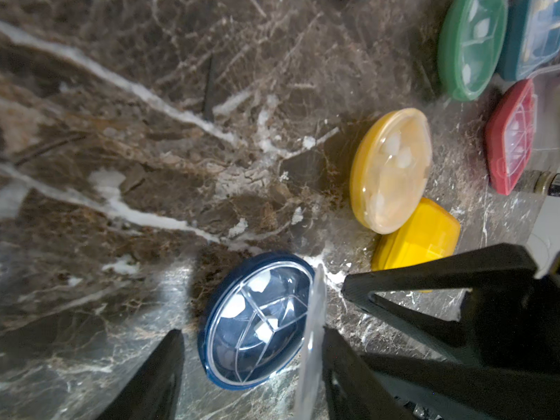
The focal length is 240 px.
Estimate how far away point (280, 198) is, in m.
0.130
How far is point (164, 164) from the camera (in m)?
0.095
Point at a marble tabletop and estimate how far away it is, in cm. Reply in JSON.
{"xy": [100, 145], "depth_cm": 8.3}
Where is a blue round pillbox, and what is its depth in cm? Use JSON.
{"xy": [256, 320], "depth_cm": 13.3}
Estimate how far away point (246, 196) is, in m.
0.119
